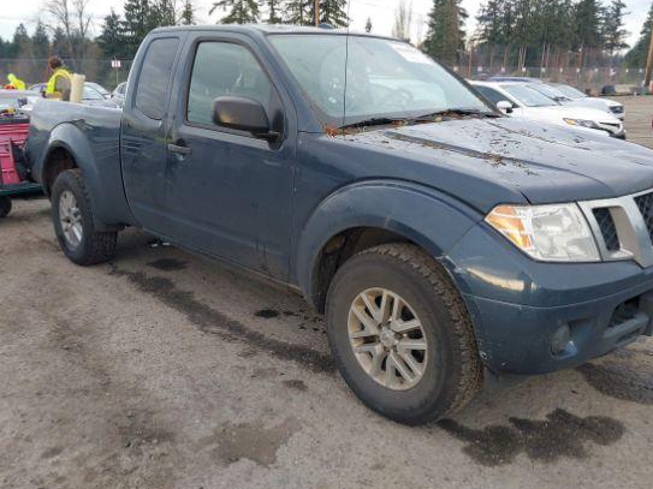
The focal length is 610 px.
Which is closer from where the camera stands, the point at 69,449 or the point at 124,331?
the point at 69,449

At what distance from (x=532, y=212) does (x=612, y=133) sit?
10.2 meters

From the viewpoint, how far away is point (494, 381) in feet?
8.97

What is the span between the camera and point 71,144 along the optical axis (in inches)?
202

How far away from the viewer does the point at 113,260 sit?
227 inches

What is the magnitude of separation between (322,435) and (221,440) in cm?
48

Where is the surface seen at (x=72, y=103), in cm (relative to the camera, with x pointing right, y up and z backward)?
(-224, 124, -541)

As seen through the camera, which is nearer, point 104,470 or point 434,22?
point 104,470

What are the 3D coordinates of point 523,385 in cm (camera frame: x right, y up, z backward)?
(110, -79, -345)

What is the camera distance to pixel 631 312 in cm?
283

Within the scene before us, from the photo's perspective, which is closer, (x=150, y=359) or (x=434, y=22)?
(x=150, y=359)

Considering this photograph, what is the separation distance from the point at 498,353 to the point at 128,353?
2.37 metres

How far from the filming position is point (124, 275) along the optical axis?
5358mm

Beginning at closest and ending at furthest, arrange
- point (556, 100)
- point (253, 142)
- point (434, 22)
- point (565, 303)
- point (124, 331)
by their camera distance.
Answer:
point (565, 303) < point (253, 142) < point (124, 331) < point (556, 100) < point (434, 22)

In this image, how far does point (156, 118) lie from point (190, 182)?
608 mm

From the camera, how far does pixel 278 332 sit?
416 cm

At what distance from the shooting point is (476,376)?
2760 mm

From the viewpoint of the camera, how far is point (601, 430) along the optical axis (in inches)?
119

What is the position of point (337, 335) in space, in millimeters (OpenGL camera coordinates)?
(57, -478, -3224)

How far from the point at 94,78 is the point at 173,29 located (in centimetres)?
3342

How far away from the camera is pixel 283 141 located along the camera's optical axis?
3371 millimetres

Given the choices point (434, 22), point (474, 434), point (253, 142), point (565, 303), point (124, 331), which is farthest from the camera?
point (434, 22)

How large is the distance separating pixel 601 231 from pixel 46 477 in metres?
2.63
